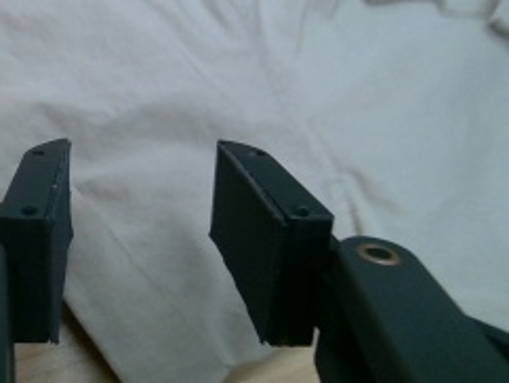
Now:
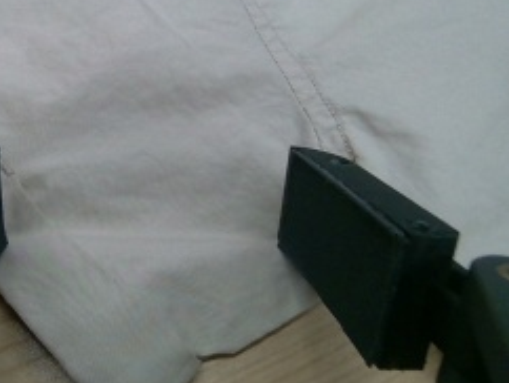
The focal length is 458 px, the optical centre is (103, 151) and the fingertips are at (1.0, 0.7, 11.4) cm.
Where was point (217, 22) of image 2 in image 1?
[244, 80]
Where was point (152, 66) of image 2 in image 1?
[192, 103]
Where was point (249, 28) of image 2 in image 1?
[269, 90]
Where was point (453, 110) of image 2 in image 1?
[421, 190]
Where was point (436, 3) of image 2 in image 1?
[413, 97]
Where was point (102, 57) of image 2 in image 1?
[147, 92]
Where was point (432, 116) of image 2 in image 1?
[406, 192]
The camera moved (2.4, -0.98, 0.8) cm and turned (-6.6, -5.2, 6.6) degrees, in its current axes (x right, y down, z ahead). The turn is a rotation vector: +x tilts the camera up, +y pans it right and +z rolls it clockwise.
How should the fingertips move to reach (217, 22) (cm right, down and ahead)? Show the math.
Same point in image 1: (244, 80)
Lens distortion: small
Corrected for the turn = (244, 80) rotated by (6.6, 5.2, -6.6) degrees = (283, 2)
Shift in x = 283 - 217 = 66 px
Pixels from centre = 283 - 103 = 180 px
Depth = (focal length · move right - pixels from centre · move ahead) / shift = (458 · 2.4 - 180 · 0.8) / 66 = (1099.2 - 144) / 66 = 955.2 / 66 = 14.5 cm
Right of the camera = (x - centre x) · depth / focal length = (217 - 103) · 14.5 / 458 = 3.6 cm
Down from the camera = (y - centre y) · depth / focal length = (22 - 151) · 14.5 / 458 = -4.1 cm
From the fingertips = (right, down, depth) - fingertips = (3.6, -4.1, 14.5) - (1.0, 0.7, 11.4) = (2.6, -4.8, 3.1) cm
Between the fingers? no
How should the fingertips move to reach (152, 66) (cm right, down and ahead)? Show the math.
Same point in image 1: (192, 103)
Lens distortion: small
Corrected for the turn = (192, 103) rotated by (6.6, 5.2, -6.6) degrees = (229, 34)
Shift in x = 229 - 152 = 77 px
Pixels from centre = 229 - 103 = 126 px
Depth = (focal length · move right - pixels from centre · move ahead) / shift = (458 · 2.4 - 126 · 0.8) / 77 = (1099.2 - 100.8) / 77 = 998.4 / 77 = 13.0 cm
Right of the camera = (x - centre x) · depth / focal length = (152 - 103) · 13.0 / 458 = 1.4 cm
Down from the camera = (y - centre y) · depth / focal length = (66 - 151) · 13.0 / 458 = -2.4 cm
From the fingertips = (right, down, depth) - fingertips = (1.4, -2.4, 13.0) - (1.0, 0.7, 11.4) = (0.4, -3.1, 1.6) cm
Between the fingers? no
